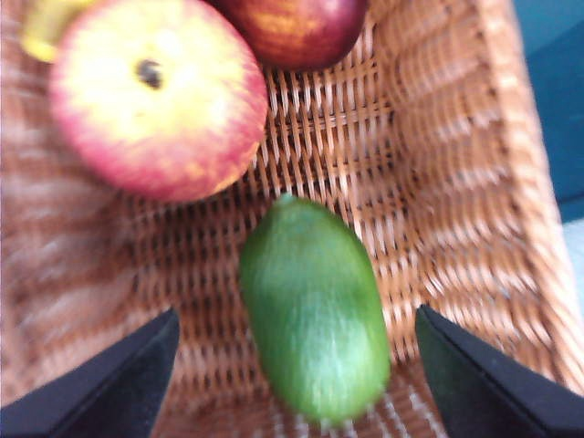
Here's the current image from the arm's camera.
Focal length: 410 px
Suppose the red-yellow apple at (156,95) stays put and the gripper edges right from the camera's view. Does the gap between them shrink?
No
To tow the red-yellow apple at (156,95) farther from the dull green oblong avocado at (316,311), which way should the robot drag it, left or right?
Left
